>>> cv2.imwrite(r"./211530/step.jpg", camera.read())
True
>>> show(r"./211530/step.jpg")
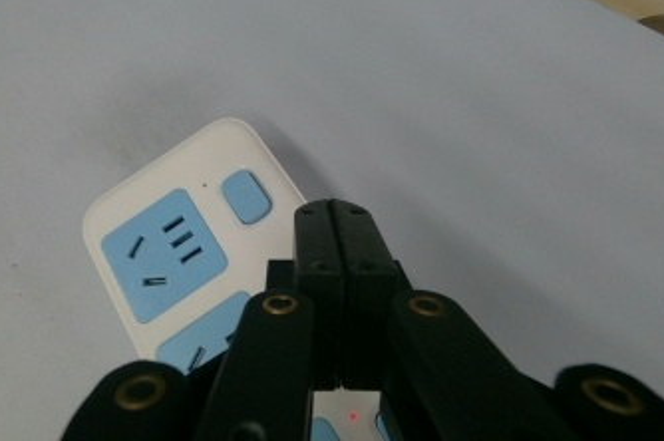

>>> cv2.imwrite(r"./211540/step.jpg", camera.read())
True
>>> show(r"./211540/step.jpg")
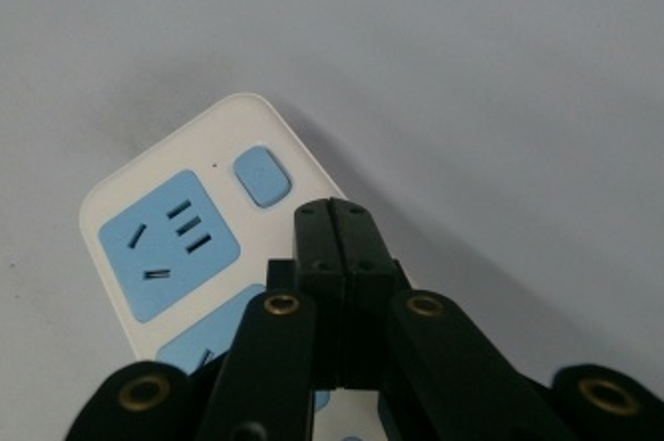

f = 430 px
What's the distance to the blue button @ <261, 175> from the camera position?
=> about 0.123m
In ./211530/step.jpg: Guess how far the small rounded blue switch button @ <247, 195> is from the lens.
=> about 0.141m
